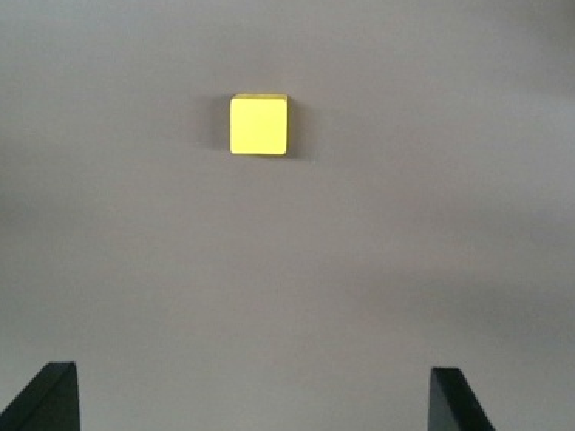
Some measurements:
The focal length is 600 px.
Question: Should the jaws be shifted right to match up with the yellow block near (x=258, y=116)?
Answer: no

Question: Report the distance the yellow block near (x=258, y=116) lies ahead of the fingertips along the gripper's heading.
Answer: approx. 37.4 cm

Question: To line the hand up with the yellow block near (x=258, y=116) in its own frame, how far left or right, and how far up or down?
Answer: 2.1 cm to the left and 5.9 cm up

